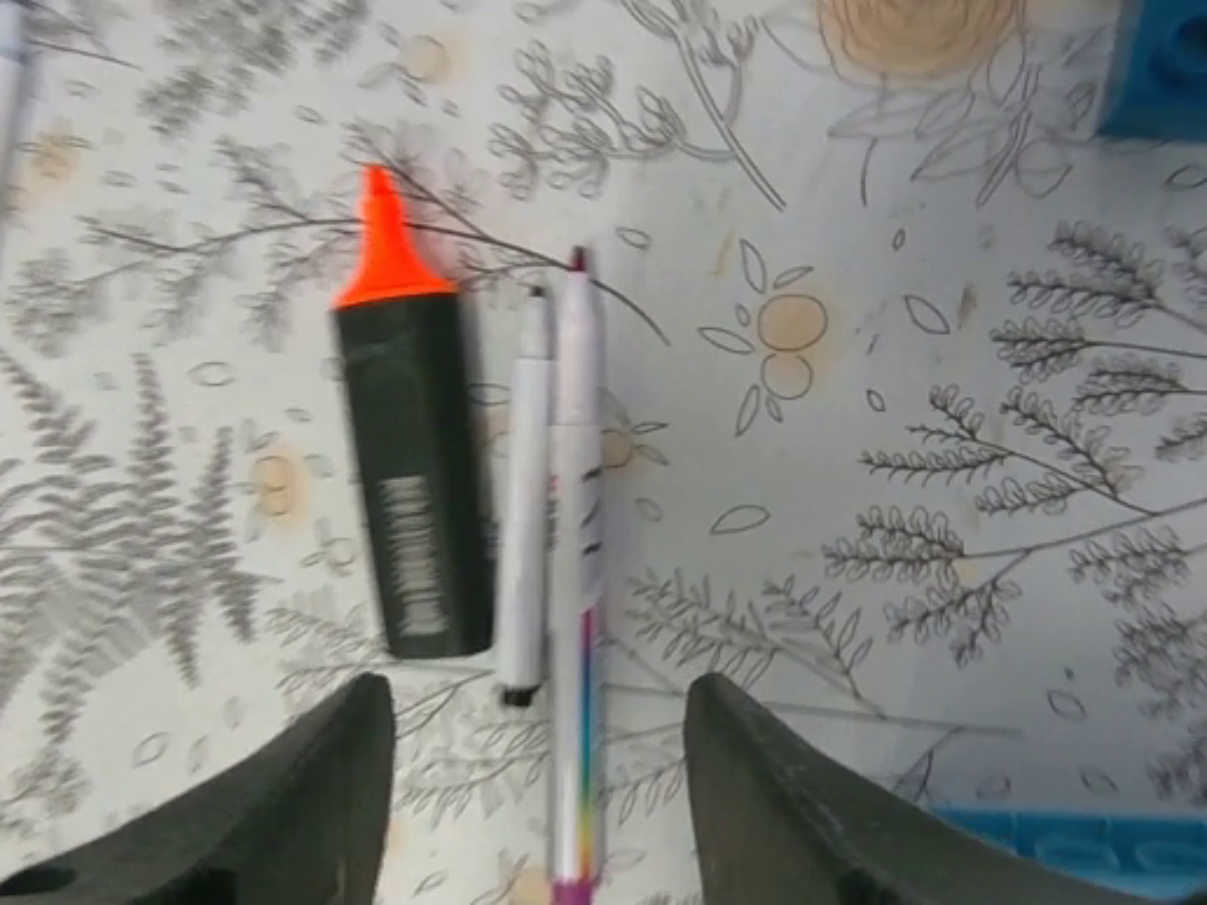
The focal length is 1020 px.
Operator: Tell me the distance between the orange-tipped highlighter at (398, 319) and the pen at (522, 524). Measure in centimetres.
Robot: 4.7 centimetres
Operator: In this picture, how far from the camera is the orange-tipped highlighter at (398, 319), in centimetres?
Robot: 19.8 centimetres
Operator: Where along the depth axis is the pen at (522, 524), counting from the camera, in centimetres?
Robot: 20.7 centimetres
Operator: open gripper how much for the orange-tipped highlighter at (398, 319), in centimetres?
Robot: 2.4 centimetres
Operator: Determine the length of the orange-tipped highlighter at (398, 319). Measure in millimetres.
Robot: 100 millimetres
